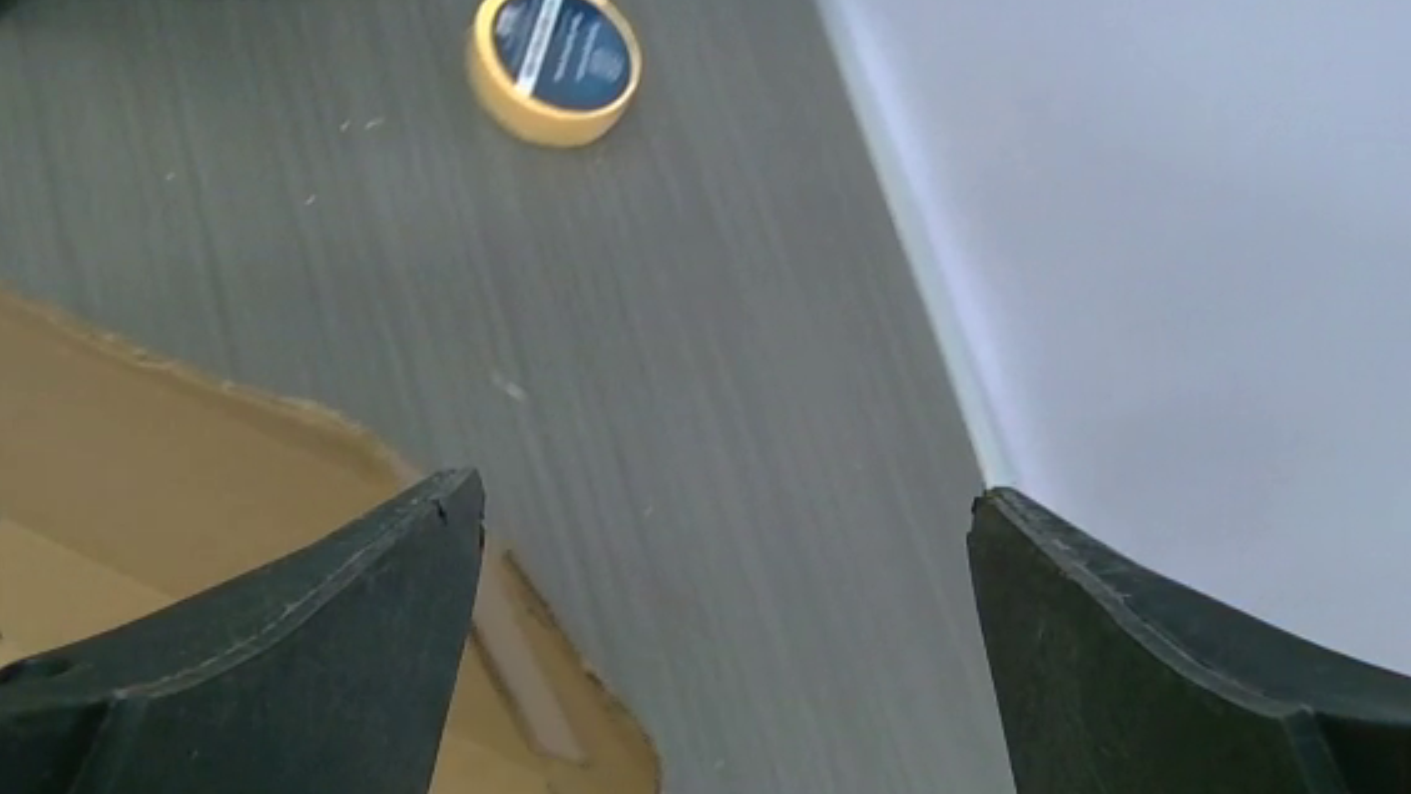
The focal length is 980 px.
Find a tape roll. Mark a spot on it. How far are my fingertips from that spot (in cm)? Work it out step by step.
Where the fingertips would meet: at (722, 497), depth ≈ 14.9 cm
Tape roll: at (555, 56), depth ≈ 62.6 cm
Forward = object depth - fingertip depth = 62.6 - 14.9 = 47.7 cm
Right of the fingertips ≈ -11.6 cm
Down from the fingertips ≈ -22.5 cm
Straight-line distance = √(forward² + right² + down²) = √(47.7² + (-11.6)² + (-22.5)²) = 54.0 cm
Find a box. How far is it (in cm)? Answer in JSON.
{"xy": [41, 555], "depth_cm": 45.0}
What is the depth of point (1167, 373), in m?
0.620
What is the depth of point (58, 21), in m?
0.542
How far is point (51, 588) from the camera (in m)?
0.451
